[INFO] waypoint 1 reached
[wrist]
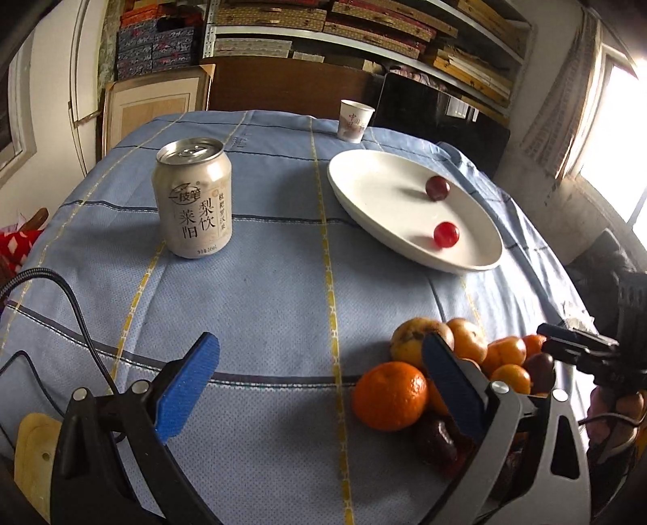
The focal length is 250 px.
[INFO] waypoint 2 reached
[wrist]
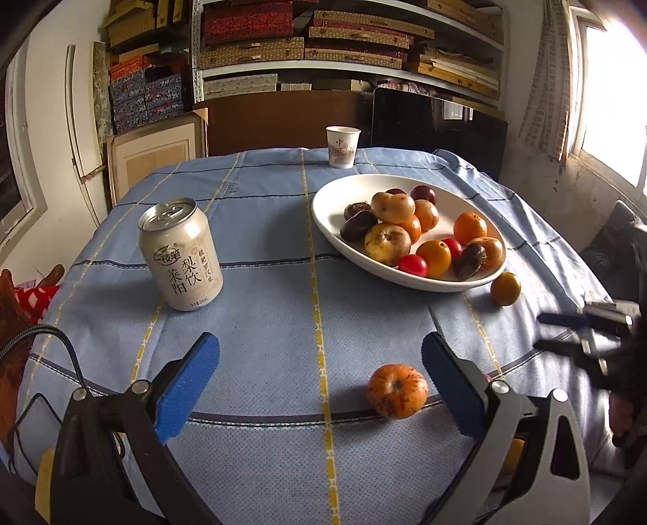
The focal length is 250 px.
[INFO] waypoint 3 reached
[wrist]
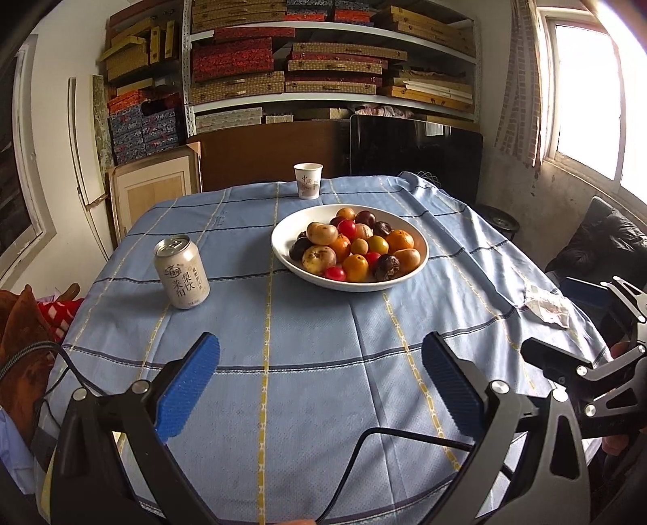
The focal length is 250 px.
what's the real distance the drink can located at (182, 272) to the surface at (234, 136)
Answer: 1261 mm
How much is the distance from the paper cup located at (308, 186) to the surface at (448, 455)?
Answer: 615 mm
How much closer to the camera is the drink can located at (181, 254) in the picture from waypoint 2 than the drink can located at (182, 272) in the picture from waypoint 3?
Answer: 111 mm
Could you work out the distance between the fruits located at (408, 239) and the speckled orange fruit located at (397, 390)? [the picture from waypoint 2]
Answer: 151 mm
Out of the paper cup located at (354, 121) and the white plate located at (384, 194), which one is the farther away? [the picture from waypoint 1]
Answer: the paper cup
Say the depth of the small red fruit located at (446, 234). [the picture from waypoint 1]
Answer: 263 mm
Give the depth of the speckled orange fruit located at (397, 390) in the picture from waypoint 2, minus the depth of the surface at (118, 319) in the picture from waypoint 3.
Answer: -147 mm
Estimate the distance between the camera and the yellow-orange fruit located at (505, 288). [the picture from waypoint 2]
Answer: 214 mm
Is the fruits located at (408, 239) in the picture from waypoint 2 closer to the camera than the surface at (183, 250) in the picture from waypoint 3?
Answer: yes
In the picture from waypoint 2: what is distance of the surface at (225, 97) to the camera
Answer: 1039 mm
